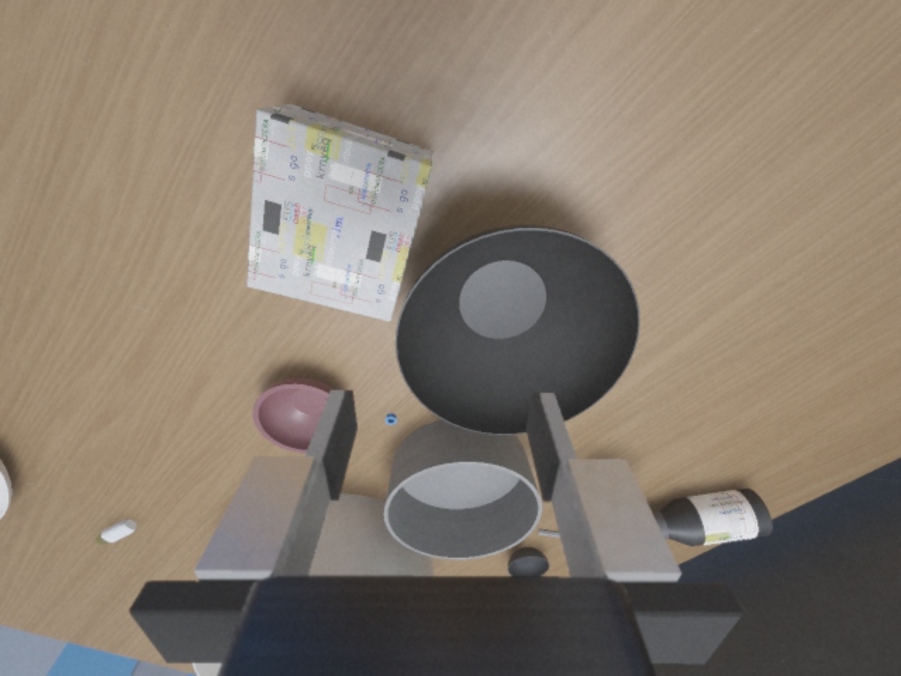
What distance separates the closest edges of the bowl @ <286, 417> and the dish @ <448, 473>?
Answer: 5.7 cm
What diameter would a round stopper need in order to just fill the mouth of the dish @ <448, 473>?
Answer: 14.2 cm
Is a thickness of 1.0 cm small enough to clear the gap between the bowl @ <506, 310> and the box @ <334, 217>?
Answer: No
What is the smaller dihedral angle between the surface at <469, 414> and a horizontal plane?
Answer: 74°
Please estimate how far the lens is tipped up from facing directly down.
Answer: 32°
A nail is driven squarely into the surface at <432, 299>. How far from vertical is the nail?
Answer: 48°
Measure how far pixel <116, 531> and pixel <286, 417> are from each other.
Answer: 27.4 cm
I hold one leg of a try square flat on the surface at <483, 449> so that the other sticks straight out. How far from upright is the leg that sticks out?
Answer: 87°
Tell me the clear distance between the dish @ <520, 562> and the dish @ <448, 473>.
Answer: 9.3 cm
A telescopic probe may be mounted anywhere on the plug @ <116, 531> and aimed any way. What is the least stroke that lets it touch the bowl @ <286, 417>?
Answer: 24.6 cm
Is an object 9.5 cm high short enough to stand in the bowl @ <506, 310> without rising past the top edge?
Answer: No
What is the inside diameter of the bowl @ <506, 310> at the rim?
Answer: 15.8 cm
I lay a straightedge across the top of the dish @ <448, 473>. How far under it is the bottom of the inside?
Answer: 5.5 cm
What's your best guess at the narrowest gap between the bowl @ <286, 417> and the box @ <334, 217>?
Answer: 9.6 cm
